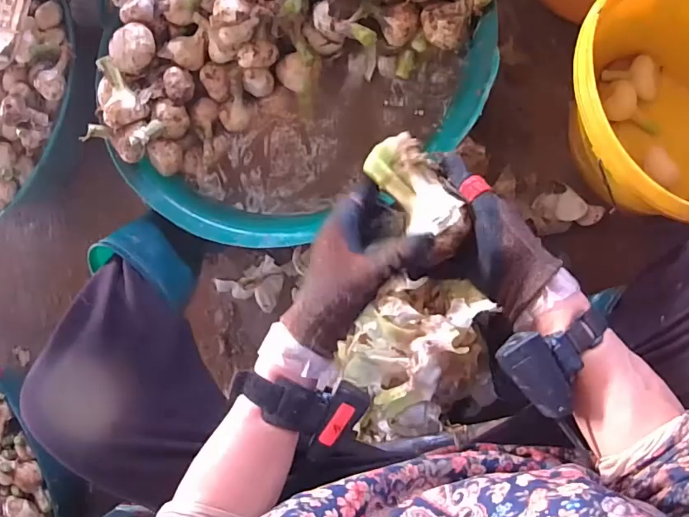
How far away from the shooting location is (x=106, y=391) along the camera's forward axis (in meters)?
0.468

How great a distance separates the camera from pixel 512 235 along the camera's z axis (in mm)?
374

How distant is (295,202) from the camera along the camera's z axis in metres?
0.644

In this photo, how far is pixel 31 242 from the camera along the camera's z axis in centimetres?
92.6

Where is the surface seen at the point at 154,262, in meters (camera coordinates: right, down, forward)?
(-0.225, 0.007, 0.579)

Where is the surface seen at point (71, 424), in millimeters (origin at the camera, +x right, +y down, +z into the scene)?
(-273, 173, 445)

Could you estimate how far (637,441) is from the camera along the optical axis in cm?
31.4

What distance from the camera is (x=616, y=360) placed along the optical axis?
342 millimetres

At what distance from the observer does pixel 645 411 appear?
1.049ft

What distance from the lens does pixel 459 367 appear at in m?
0.598

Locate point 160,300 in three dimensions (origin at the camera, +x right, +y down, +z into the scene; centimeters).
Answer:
(-20.2, 4.8, 53.6)

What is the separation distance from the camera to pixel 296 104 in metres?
0.638

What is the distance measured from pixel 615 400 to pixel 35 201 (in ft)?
3.519
